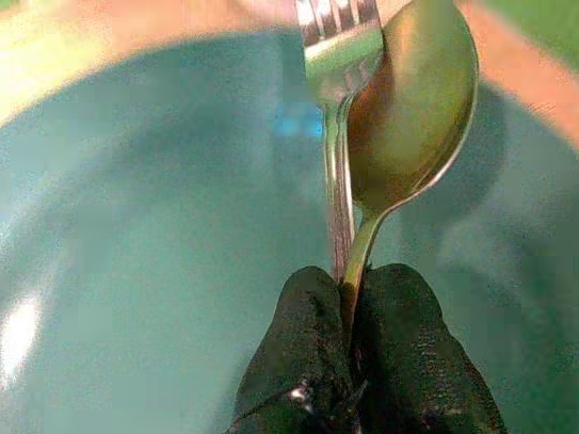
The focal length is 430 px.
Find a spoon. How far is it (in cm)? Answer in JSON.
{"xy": [409, 119], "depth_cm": 10.9}
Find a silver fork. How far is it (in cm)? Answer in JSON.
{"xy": [341, 31], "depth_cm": 11.6}
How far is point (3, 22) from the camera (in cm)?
21.0
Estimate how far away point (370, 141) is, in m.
0.11
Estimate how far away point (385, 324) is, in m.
0.07
